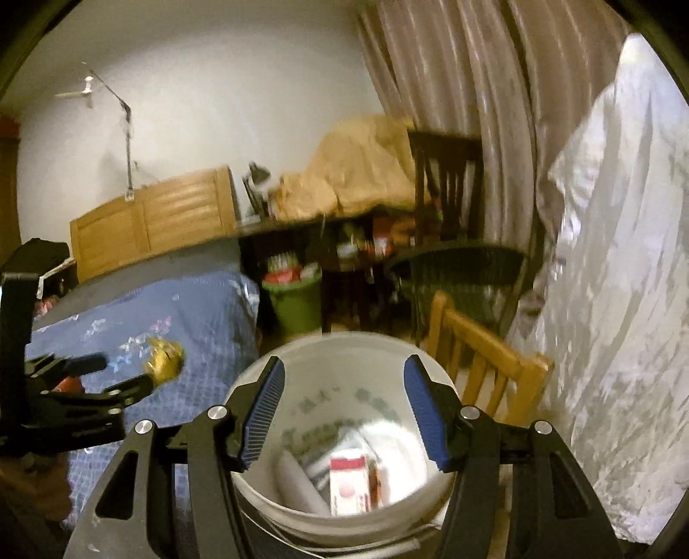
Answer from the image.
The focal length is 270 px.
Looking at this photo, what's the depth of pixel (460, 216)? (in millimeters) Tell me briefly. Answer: Somewhere near 1131 mm.
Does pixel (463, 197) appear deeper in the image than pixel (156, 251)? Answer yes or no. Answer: No
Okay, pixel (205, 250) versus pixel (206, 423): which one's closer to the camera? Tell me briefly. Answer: Pixel (206, 423), it seems.
